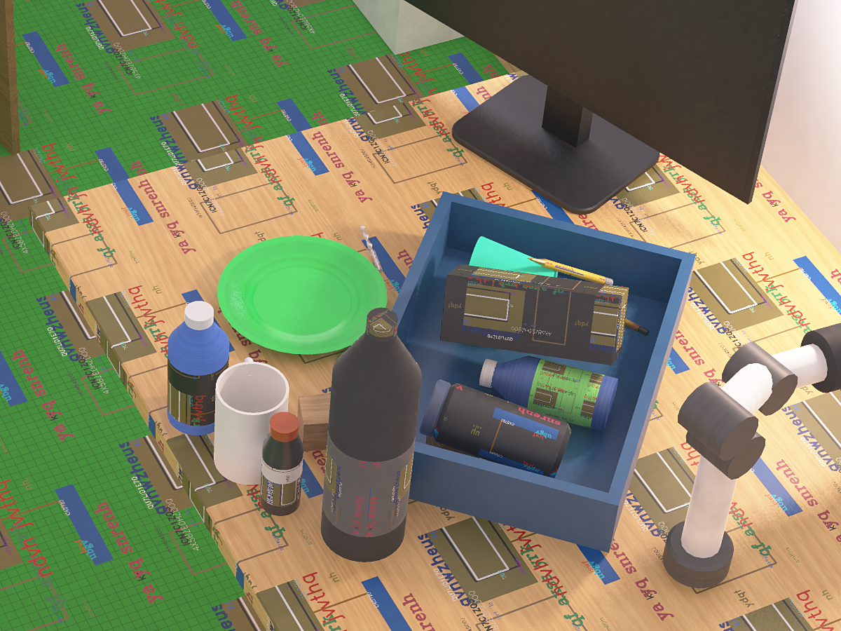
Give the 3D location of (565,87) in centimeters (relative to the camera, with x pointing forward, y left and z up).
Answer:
(295.3, -17.5, 27.3)

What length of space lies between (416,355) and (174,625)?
0.696m

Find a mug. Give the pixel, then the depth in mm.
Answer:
(246, 417), 2523 mm

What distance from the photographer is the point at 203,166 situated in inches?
116.10

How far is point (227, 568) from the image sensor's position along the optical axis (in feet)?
10.891

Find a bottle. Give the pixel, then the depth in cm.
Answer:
[195,369], 256.8 cm

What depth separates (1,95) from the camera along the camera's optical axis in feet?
12.502

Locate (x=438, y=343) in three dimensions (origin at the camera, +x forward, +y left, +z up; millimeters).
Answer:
(2762, -20, -32)

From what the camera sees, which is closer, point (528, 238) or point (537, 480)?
point (537, 480)

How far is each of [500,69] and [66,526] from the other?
121.5cm

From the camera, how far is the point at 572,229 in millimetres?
2808

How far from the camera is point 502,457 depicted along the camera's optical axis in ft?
8.421

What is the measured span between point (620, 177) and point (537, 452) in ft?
1.766

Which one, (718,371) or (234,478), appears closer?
(234,478)

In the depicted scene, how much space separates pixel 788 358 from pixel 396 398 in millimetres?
445

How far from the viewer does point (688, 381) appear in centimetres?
275.5

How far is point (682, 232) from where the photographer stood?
9.617 feet

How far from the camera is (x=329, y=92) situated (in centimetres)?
404.9
